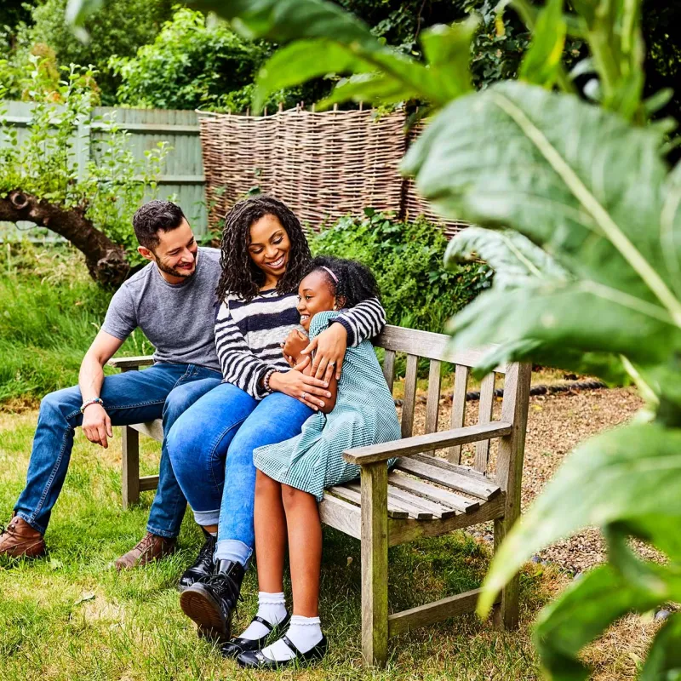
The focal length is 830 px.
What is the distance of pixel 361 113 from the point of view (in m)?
6.82

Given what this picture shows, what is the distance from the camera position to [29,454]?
14.1ft

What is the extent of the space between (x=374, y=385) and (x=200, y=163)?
6864 mm

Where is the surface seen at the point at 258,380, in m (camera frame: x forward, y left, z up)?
(2.96, 0.29, -0.14)

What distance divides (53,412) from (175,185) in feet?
20.1

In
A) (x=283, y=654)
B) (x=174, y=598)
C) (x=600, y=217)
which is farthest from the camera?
(x=174, y=598)

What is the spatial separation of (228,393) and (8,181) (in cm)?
369

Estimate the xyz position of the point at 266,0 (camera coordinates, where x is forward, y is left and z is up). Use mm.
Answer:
(526, 47, 215)

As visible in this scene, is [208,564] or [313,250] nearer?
[208,564]

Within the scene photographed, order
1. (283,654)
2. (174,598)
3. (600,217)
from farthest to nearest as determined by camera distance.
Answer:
(174,598), (283,654), (600,217)

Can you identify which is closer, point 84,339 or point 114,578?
point 114,578

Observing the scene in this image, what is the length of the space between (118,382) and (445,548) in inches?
57.2

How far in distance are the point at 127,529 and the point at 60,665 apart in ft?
3.34

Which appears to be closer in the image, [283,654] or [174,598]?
[283,654]

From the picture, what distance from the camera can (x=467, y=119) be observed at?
509mm

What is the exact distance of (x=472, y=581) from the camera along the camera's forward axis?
9.64ft

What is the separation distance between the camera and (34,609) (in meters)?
2.73

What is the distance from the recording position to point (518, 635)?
8.46 ft

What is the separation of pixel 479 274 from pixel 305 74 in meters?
5.42

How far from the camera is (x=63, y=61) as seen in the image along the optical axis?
19.1 meters

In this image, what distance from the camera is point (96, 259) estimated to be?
637 cm

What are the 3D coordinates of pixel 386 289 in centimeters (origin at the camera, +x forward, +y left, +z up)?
(587, -33, 36)

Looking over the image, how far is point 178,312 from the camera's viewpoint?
3369 mm
